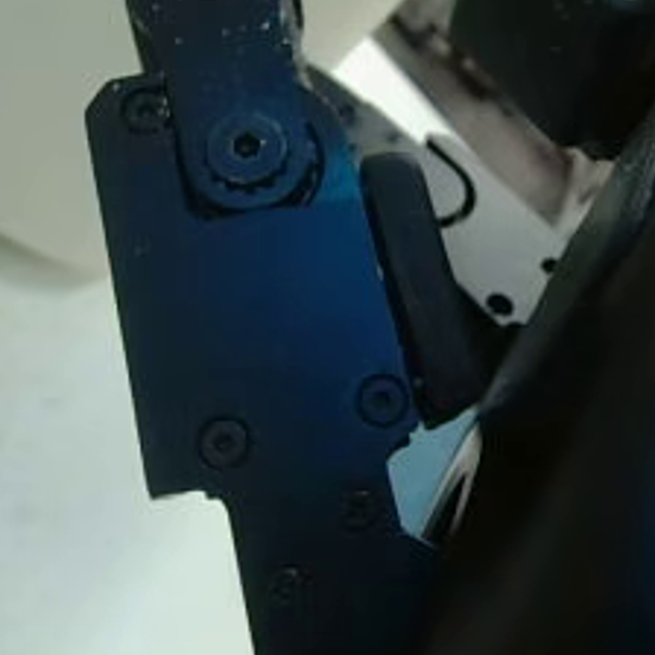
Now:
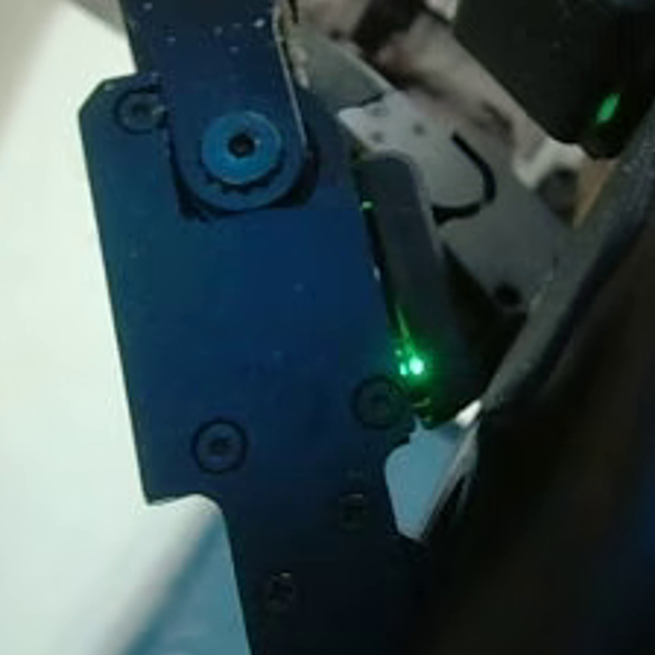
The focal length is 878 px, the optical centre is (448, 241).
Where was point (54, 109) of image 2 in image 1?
hidden
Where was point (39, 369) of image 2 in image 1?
hidden
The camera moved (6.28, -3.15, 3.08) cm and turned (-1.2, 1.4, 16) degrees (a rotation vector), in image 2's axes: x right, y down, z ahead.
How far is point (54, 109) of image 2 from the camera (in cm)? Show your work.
In image 1: hidden, so can't triangulate
Depth ≈ 47.4 cm
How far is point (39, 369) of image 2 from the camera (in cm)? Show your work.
In image 1: hidden, so can't triangulate
Depth ≈ 32.0 cm
